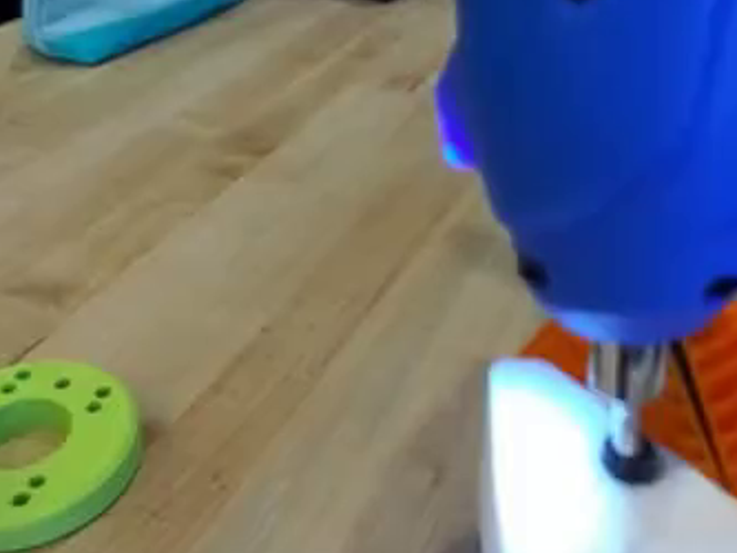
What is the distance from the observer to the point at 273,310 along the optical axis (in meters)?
0.434

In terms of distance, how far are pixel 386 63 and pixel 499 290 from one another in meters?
0.313

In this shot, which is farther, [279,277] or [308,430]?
[279,277]

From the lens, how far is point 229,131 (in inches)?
23.18

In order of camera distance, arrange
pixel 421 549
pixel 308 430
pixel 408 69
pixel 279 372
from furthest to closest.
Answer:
1. pixel 408 69
2. pixel 279 372
3. pixel 308 430
4. pixel 421 549

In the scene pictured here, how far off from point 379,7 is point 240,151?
30.1 cm

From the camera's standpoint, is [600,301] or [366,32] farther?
[366,32]

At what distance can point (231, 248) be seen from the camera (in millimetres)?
478

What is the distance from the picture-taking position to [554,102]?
88 mm

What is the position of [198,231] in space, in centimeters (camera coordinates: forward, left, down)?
(49.2, 10.0, -2.7)

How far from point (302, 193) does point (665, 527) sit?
0.437 meters

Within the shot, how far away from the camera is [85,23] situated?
654mm

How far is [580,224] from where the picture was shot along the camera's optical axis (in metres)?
0.093

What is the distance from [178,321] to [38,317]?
0.070 m

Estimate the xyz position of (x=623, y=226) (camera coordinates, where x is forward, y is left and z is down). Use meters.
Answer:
(0.092, -0.030, -0.006)

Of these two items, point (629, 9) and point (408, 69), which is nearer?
point (629, 9)

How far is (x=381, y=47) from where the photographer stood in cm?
71.6

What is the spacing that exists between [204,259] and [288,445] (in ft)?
0.481

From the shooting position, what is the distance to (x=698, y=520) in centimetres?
10.5

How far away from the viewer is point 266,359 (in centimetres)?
40.6

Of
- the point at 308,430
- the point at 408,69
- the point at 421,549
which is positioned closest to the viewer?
the point at 421,549

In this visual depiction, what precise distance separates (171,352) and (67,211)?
0.486ft

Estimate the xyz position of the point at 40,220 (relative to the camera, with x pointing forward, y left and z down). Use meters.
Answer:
(0.498, 0.192, -0.034)
